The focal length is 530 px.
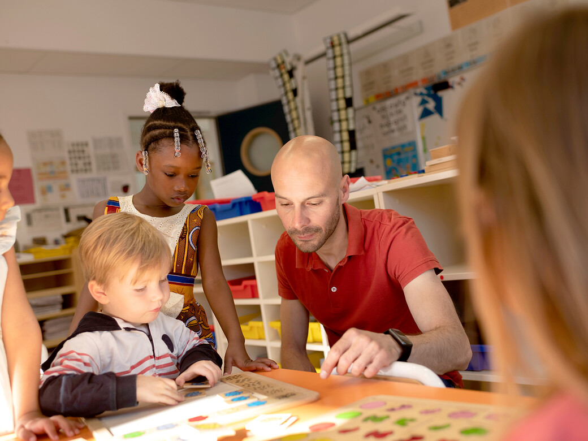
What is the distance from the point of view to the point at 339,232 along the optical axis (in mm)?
1553

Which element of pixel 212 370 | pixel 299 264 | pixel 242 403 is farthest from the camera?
pixel 299 264

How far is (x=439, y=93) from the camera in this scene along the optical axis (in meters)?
4.32

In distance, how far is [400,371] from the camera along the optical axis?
973 mm

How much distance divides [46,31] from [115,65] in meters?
0.74

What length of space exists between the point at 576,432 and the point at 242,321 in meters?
2.73

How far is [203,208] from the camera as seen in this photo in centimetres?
170

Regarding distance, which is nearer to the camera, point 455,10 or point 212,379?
point 212,379

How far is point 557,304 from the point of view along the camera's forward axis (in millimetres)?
367

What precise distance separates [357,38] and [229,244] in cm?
248

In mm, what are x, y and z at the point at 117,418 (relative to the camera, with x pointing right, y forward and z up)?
(-305, 912, -342)

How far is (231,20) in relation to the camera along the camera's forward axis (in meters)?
5.13

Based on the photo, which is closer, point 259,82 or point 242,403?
point 242,403

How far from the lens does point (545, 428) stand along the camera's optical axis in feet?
1.23

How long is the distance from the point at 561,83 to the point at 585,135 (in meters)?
0.04

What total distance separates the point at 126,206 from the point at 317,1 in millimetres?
4298

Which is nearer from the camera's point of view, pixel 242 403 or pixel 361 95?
pixel 242 403

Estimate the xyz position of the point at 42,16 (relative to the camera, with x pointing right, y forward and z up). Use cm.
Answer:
(-195, 409, 158)

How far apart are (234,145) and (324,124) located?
3.10 feet

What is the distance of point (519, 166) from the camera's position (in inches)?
14.8

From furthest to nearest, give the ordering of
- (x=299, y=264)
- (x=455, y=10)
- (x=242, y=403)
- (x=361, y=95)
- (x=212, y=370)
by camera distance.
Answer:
1. (x=361, y=95)
2. (x=455, y=10)
3. (x=299, y=264)
4. (x=212, y=370)
5. (x=242, y=403)

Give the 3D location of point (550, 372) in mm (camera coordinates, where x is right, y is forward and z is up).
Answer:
(184, 379, -109)

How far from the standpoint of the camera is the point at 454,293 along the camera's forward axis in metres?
2.11
